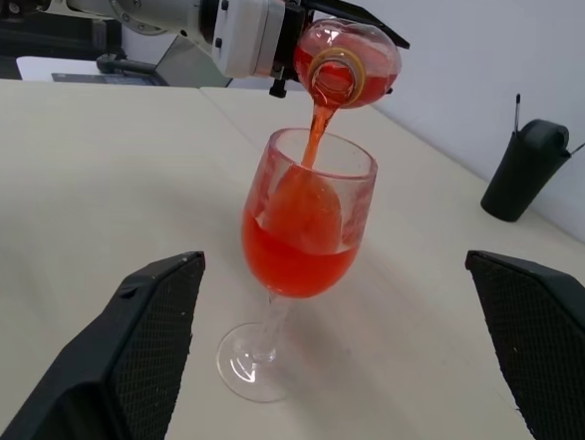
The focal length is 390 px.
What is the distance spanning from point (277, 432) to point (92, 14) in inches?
12.43

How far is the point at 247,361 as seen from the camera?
29.0 centimetres

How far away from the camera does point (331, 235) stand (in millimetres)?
207

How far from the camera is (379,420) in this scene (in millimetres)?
277

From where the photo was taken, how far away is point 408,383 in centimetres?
30.9

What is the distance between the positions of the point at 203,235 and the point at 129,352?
13.21 inches

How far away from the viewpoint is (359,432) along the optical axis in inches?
10.51

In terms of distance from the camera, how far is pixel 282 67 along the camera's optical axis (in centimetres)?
26.5

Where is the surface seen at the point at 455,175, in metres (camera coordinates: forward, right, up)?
(0.692, 0.289, 0.079)

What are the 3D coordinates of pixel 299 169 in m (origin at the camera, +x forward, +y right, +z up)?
(0.196, 0.004, 0.025)

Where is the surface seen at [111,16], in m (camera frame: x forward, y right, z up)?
(0.281, -0.129, 0.145)

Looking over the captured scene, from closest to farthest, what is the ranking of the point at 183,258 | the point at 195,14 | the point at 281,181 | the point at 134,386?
the point at 134,386
the point at 183,258
the point at 281,181
the point at 195,14

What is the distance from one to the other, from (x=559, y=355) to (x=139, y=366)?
7.3 cm

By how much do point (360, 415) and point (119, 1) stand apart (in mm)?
335

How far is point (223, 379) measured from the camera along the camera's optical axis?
0.900ft

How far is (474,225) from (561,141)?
155mm

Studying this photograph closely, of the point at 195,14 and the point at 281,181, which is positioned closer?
the point at 281,181

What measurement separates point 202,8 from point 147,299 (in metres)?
0.253

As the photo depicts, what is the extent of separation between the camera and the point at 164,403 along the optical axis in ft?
0.251

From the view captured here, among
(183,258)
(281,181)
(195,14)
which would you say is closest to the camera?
(183,258)

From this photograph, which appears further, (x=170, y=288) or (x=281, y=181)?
(x=281, y=181)

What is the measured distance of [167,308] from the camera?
0.259ft

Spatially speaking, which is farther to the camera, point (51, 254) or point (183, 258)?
point (51, 254)
